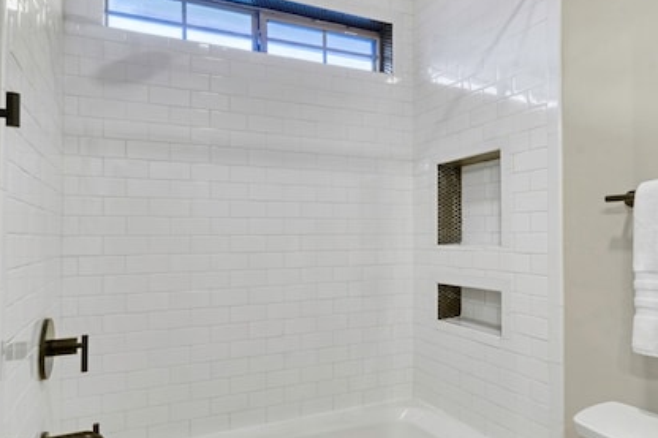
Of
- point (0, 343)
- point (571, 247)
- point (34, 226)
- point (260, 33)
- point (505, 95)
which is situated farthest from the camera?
point (260, 33)

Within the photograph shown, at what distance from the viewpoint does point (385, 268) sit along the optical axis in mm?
2539

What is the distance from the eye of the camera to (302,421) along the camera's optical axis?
228cm

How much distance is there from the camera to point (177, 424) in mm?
2090

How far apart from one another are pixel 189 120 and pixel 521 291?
1.69 meters

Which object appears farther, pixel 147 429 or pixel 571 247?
pixel 147 429

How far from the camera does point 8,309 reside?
38.7 inches

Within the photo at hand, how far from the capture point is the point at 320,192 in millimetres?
2413

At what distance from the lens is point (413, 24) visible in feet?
8.79

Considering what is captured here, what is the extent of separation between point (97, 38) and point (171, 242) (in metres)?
0.95

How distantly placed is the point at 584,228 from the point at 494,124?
0.66m

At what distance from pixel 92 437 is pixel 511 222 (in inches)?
67.1

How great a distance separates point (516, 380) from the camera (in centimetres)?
186

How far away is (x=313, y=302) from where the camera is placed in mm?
2373

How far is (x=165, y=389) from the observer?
6.82 feet

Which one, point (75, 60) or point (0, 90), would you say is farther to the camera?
point (75, 60)

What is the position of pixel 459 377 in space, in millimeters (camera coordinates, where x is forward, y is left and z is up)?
(2183, -651, -787)

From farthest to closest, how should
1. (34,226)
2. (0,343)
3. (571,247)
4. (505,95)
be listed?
(505,95) > (571,247) > (34,226) > (0,343)

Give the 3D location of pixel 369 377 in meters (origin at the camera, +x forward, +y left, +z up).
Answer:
(2.46, -0.23, -0.88)

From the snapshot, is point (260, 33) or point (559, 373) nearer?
point (559, 373)

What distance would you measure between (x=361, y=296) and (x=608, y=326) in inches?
49.1

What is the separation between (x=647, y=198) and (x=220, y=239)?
1.73m

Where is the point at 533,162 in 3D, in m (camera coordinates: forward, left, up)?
(1.82, -0.84, 0.23)
